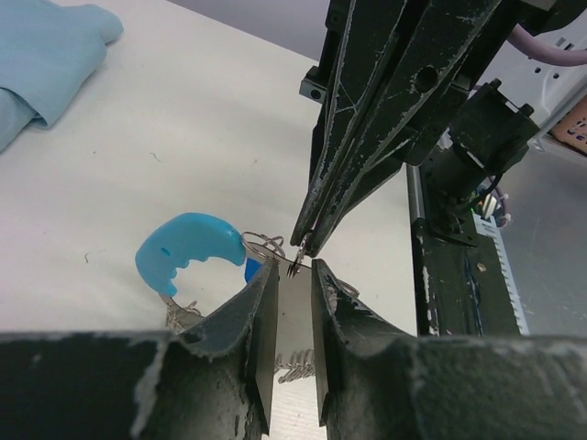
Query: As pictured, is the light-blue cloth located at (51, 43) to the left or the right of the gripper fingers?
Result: left
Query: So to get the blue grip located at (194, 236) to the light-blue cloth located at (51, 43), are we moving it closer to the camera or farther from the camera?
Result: farther
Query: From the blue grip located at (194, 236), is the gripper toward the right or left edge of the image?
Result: right
